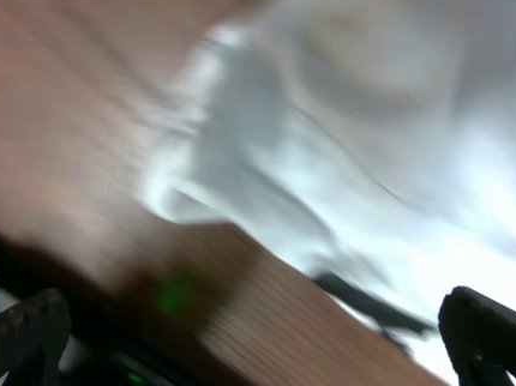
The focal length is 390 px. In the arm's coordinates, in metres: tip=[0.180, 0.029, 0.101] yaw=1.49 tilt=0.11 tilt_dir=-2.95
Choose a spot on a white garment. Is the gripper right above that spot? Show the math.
White garment: pixel (401, 128)
Going straight down, the gripper lands at: (261, 158)
Gap right in the image ≈ 0.070 m
Gap up in the image ≈ 0.018 m
Image right, in the arm's axes = (cos(yaw), sin(yaw)) = (cos(1.49), sin(1.49)) = (0.081, 0.997)
Image up, in the arm's axes = (-sin(yaw), cos(yaw)) = (-0.997, 0.081)
Move = gap right × image right + gap up × image up = 0.070 × (0.081, 0.997) + 0.018 × (-0.997, 0.081) = (-0.012, 0.071) m
Goal = tip + move = (0.180, 0.029) + (-0.012, 0.071) = (0.168, 0.100) m
Length of the move = √((-0.012)² + 0.071²) = 0.072 m
Lined up (within 0.02 m)? 0.072 ≥ 0.02, so no
